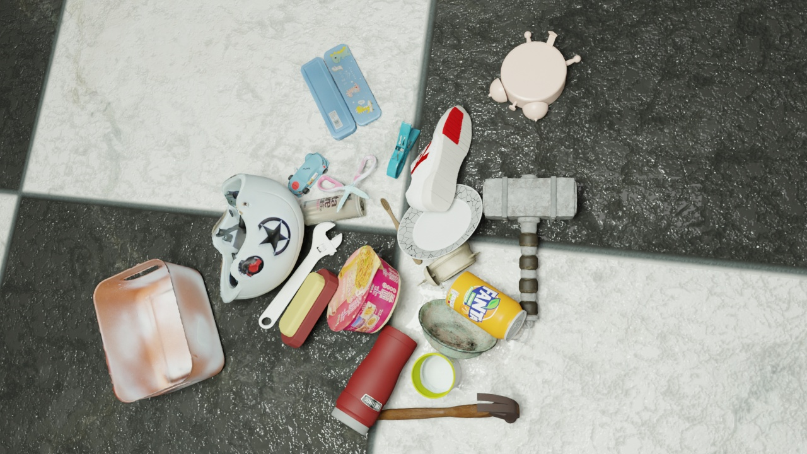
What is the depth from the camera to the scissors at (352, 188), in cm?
122.9
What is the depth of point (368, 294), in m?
1.105
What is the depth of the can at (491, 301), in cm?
109.9
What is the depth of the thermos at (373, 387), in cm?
113.3
